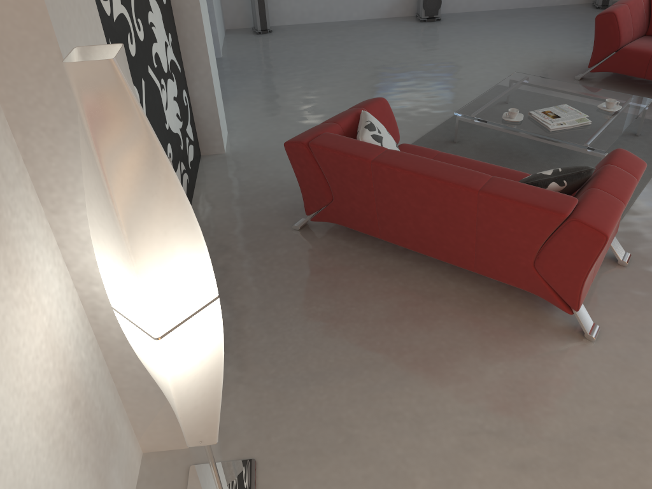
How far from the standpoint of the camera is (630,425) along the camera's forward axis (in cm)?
245

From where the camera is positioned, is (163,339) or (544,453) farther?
(544,453)

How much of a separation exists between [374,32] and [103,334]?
623 centimetres

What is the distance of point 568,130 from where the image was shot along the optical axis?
4.12 meters

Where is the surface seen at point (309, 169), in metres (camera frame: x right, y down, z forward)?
(-0.09, -0.44, 3.29)

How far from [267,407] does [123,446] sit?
661 millimetres

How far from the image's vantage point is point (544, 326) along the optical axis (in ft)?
9.69

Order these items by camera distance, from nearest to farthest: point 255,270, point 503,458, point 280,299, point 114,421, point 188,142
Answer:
point 114,421 → point 503,458 → point 280,299 → point 255,270 → point 188,142

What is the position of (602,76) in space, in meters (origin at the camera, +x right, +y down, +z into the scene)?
(2.79, -1.69, 5.69)

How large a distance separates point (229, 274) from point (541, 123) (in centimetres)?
256

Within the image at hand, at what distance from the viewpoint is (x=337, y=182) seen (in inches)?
127

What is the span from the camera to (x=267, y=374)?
9.11 ft

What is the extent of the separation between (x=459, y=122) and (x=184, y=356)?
3.51 meters

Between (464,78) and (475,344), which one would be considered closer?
(475,344)

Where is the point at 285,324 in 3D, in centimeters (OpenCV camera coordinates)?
(-22, 43, 305)

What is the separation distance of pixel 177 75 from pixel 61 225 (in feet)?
8.27

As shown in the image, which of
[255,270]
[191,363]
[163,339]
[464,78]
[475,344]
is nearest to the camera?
[163,339]

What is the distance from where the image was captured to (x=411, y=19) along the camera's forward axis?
7.65 meters

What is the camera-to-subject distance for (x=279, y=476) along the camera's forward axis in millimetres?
2336

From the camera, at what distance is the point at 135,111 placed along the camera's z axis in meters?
1.27

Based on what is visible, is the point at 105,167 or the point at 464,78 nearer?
the point at 105,167

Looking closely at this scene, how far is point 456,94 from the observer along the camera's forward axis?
5.49 metres

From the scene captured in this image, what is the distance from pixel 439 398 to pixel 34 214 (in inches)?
73.4
